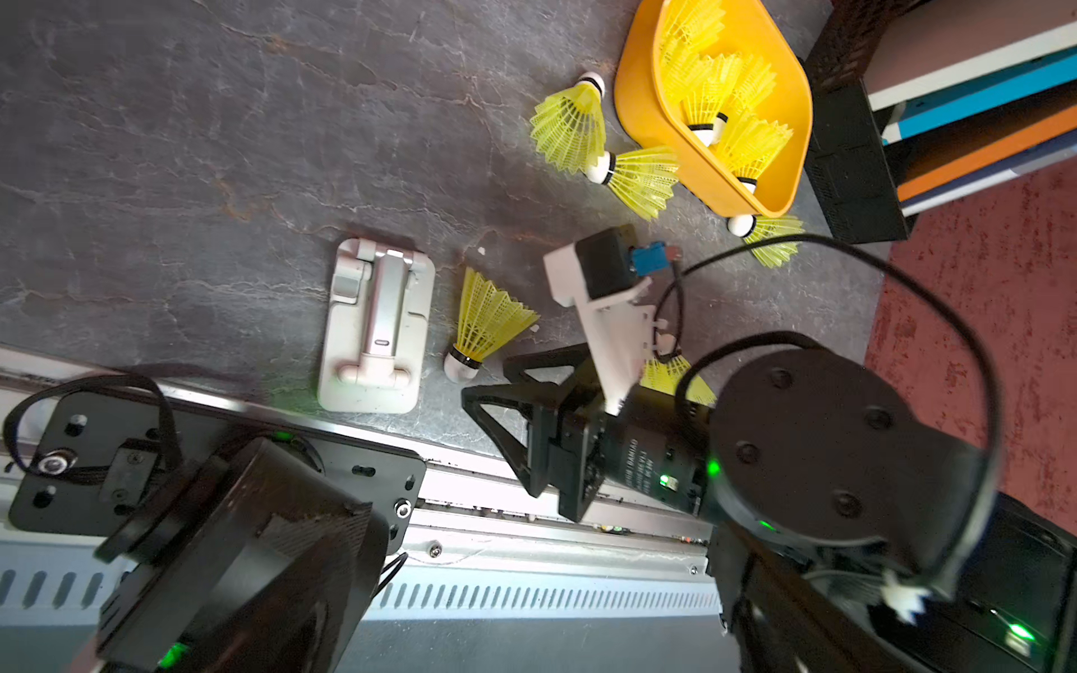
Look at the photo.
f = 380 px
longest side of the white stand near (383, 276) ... 0.11 m
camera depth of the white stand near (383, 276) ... 0.25 m
